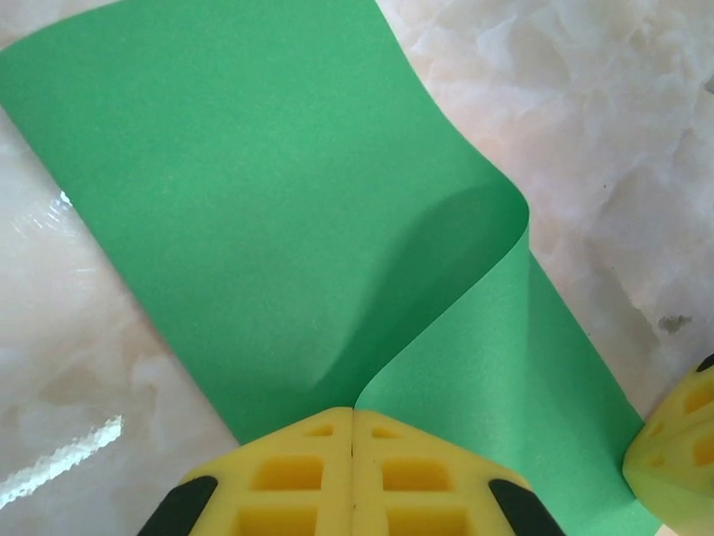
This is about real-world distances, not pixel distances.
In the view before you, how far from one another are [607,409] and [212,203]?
0.121 meters

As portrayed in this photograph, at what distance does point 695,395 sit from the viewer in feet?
0.370

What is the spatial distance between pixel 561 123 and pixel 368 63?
0.067m

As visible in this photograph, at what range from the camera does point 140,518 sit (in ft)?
0.287

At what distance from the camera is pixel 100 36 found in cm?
9.7

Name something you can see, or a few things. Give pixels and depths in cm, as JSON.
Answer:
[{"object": "sheet", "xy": [257, 212], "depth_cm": 10.2}]

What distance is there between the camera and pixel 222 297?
9.7 centimetres

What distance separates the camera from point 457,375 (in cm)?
10.5

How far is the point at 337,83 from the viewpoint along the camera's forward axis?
0.114 meters

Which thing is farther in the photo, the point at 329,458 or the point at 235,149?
the point at 235,149

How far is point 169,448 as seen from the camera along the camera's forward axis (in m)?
0.091

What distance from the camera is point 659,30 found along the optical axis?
0.533 ft

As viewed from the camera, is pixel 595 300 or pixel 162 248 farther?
pixel 595 300

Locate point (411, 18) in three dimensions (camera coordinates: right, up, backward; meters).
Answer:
(0.018, 0.074, -0.128)

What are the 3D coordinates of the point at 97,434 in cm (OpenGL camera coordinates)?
(-5.1, -3.3, -8.8)

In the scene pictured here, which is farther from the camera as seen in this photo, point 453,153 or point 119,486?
point 453,153

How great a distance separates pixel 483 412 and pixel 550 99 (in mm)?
101
